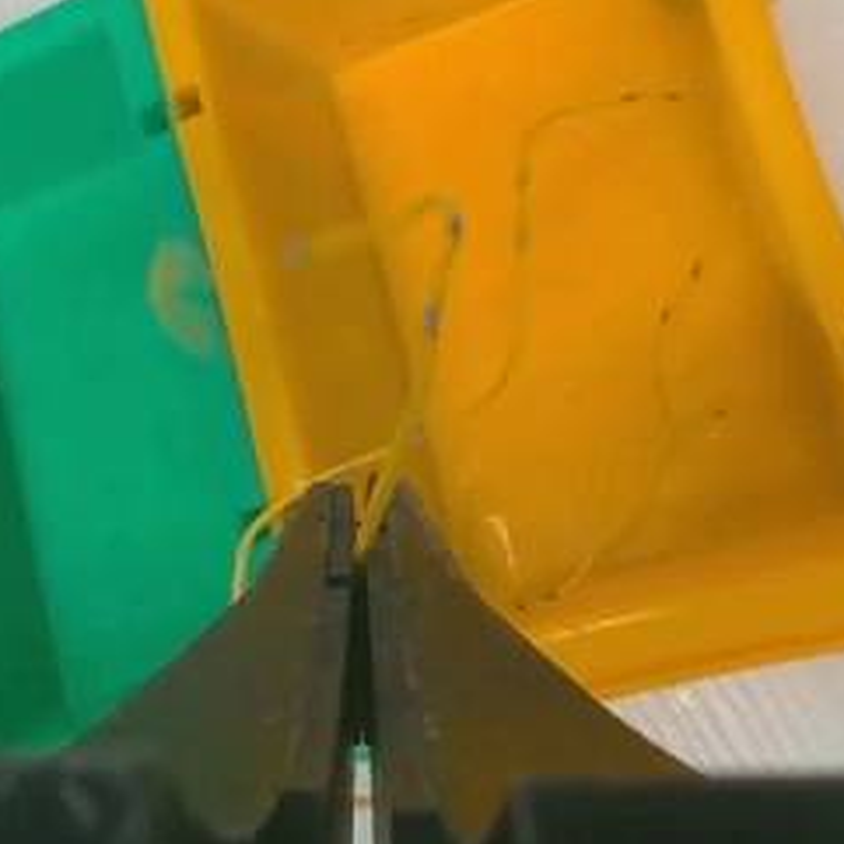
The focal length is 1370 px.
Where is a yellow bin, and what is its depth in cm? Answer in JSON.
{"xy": [495, 36], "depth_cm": 33.9}
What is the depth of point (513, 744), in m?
0.079
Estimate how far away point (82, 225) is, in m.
0.382
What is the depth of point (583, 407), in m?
0.325
